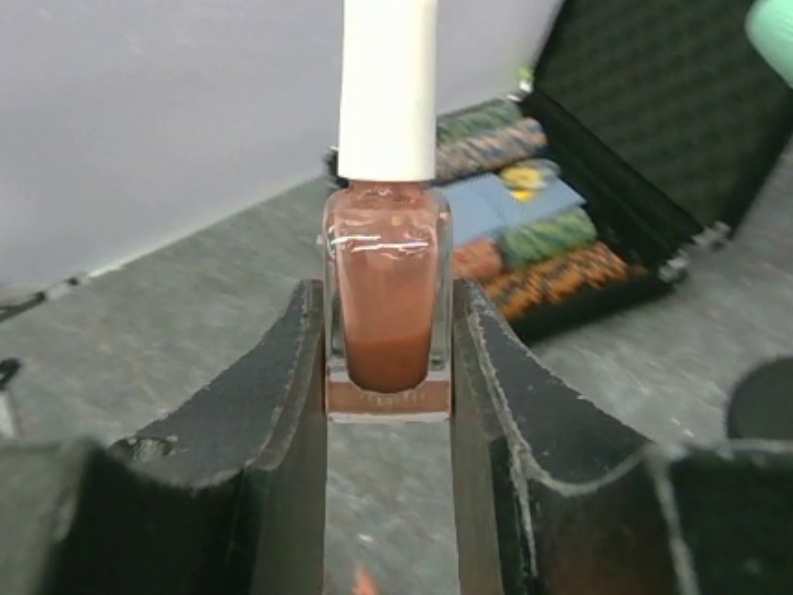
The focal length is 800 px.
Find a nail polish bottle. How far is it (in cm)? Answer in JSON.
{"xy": [387, 213], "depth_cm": 12.4}
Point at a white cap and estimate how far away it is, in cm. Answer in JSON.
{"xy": [392, 17], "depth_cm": 12.6}
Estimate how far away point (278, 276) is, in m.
0.681
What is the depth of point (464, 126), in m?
0.750
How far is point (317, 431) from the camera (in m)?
0.104
